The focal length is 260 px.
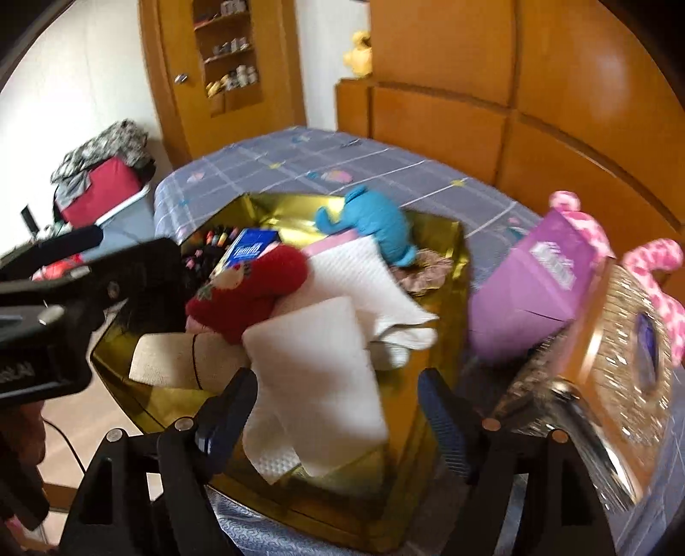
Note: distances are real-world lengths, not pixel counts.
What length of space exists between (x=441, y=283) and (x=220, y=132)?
1844 mm

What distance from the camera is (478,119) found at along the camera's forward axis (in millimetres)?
365

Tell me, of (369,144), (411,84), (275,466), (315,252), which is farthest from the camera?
(369,144)

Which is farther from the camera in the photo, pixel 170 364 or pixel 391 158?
pixel 391 158

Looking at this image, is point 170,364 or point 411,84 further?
point 411,84

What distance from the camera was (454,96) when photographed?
0.373m

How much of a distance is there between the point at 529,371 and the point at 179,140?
193.4 cm

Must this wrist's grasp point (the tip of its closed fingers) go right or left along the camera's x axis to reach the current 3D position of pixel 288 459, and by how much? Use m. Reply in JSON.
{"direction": "left", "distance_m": 0.028}

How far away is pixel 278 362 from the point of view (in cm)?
12.9

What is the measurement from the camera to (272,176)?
0.469 meters

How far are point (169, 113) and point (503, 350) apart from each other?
1905mm

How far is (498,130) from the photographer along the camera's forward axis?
345 mm

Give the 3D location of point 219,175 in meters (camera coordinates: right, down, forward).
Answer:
(-0.269, -0.281, 0.515)

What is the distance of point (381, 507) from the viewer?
0.421 feet

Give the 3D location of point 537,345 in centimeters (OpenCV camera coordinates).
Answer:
(13.8, 3.3, 14.0)

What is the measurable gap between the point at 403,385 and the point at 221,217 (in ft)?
0.904

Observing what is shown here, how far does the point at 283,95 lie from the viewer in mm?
1444

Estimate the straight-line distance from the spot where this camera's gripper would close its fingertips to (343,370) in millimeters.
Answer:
5

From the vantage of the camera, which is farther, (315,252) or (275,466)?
(315,252)

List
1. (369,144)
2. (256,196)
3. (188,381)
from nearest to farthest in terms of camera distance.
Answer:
(188,381) → (256,196) → (369,144)

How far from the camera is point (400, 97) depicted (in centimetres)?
48.0

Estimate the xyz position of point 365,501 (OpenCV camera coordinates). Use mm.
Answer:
(18, 131, 133)

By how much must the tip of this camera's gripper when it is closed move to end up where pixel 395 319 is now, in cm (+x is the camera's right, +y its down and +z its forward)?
(3.5, -2.3, 2.9)

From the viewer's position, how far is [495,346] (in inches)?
6.84

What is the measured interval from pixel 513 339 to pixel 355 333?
11.9cm

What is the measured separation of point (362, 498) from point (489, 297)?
0.527 feet

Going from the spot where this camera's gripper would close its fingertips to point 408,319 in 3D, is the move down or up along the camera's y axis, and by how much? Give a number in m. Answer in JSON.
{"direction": "up", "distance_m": 0.023}
